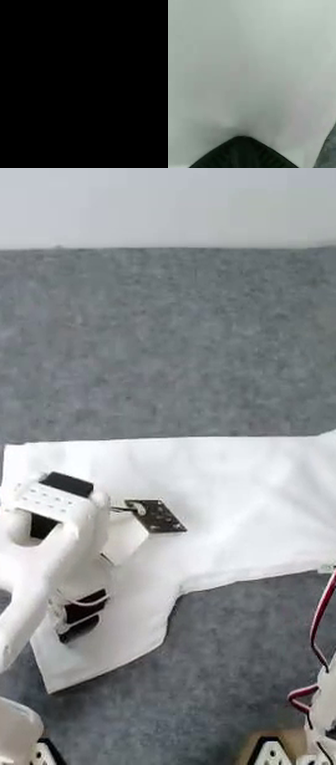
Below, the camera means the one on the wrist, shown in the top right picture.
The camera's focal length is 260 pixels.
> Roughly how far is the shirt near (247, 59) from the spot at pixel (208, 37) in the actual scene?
0.6 inches
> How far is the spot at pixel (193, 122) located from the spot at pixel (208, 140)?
0.5 inches
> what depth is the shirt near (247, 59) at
3.7 inches
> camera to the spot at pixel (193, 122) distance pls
4.2 inches
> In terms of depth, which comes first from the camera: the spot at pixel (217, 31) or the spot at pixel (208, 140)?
the spot at pixel (217, 31)
